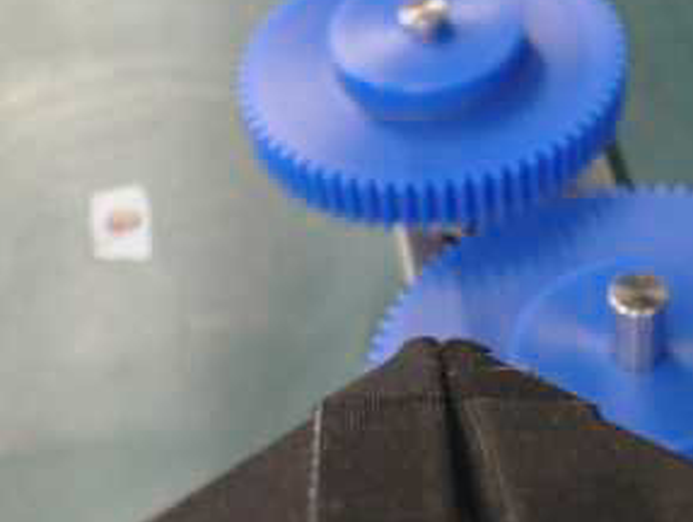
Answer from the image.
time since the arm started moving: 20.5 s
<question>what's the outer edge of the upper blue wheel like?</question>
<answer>it's lined with evenly spaced teeth all along the rim.</answer>
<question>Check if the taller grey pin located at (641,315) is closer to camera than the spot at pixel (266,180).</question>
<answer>Yes</answer>
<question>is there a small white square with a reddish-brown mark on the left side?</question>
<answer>yes, there's a small white square with a reddish-brown mark on it over on the left.</answer>
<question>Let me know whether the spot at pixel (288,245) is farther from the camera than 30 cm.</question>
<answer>Yes</answer>
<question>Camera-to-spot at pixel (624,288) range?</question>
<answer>33.6 cm</answer>
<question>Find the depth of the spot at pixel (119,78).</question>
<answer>54.5 cm</answer>
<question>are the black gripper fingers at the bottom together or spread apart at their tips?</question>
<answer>the tips of the black fingers are together, or very nearly so.</answer>
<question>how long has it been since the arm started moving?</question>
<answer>it's been 20.5 s since the arm started moving.</answer>
